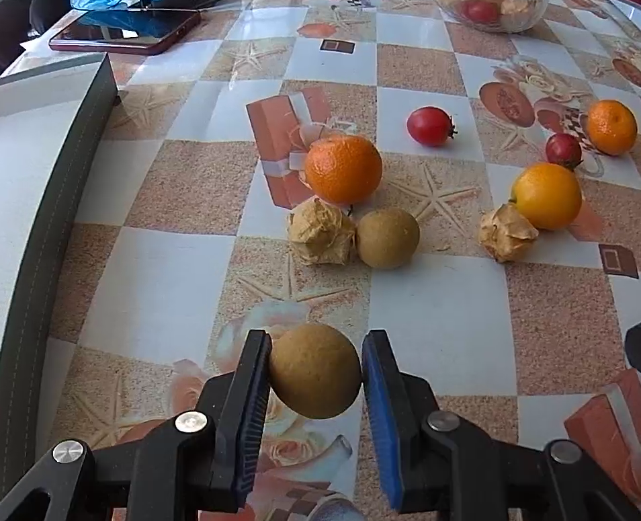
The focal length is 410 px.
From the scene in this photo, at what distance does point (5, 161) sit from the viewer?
22.2 centimetres

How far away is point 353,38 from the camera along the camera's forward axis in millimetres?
299

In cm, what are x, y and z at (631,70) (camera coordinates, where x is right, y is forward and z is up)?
(32.6, 30.5, 19.2)

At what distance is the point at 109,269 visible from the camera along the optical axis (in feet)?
0.600

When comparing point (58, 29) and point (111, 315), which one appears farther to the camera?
point (58, 29)

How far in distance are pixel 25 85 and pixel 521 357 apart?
36.8 cm

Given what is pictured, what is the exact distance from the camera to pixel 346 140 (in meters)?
0.186

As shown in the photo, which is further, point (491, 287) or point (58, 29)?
point (58, 29)

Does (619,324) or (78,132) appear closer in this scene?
(619,324)

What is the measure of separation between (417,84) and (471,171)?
88mm

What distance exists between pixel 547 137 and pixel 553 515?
247 millimetres

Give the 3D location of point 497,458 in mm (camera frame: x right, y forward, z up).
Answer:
(34, 68, -38)

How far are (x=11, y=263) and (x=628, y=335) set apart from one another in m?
0.289

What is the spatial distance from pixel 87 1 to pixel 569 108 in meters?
0.490

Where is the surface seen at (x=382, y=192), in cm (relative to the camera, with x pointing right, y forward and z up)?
(3.2, 20.8, 3.4)

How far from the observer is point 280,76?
0.266 m

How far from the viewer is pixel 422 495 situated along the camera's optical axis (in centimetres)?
6.8

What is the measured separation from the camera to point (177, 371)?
157 millimetres

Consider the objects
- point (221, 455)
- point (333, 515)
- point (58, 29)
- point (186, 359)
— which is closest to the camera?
point (221, 455)

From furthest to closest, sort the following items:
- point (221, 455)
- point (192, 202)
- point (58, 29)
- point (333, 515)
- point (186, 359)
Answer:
1. point (58, 29)
2. point (192, 202)
3. point (186, 359)
4. point (333, 515)
5. point (221, 455)

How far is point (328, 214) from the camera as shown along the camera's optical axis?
168 mm

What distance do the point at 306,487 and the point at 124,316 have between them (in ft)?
0.349

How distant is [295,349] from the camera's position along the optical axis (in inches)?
4.28
